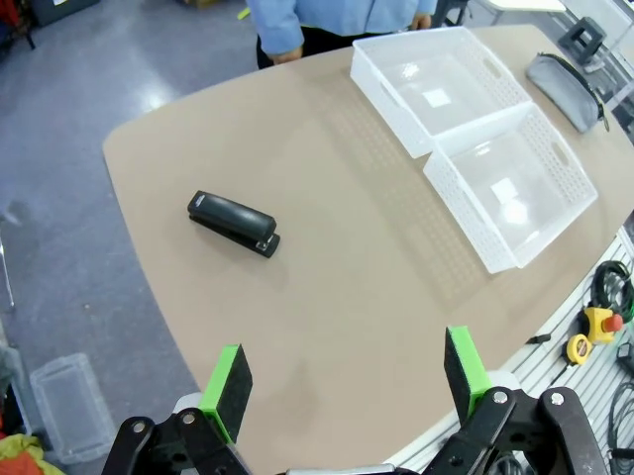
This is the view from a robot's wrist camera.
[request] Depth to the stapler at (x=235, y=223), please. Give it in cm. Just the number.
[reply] 40.2
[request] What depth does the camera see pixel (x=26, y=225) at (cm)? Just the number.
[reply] 127.5
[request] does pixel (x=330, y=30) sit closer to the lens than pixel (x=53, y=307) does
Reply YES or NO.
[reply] YES
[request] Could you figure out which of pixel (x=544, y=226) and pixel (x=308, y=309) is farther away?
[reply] pixel (x=544, y=226)
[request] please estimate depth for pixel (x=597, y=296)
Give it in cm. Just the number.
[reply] 67.9
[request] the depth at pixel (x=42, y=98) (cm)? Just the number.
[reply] 149.4
